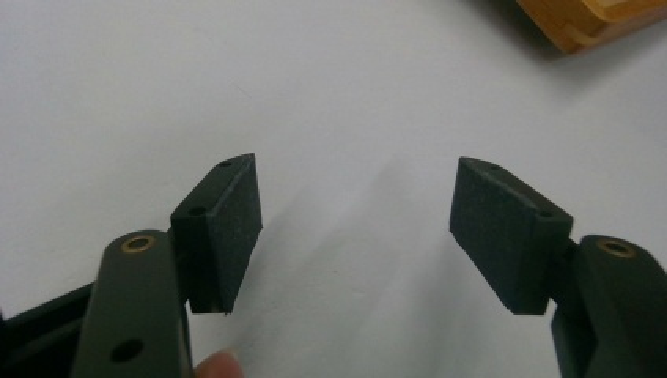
Input: Guess how far the point at <334, 240> is from the lens. Give it in centimeters.
Output: 12.2 cm
Input: how far away is the point at <507, 342> from the camera in this shot
Give it in centimeters.
Output: 11.0 cm
Input: What's the distance to the point at <279, 211> from the camera position, in centimeters?
Output: 12.5 cm
Input: Along the camera's depth axis, how much farther is the point at <405, 145> than the point at <25, 303>, in centimeters?
Output: 4.2 cm
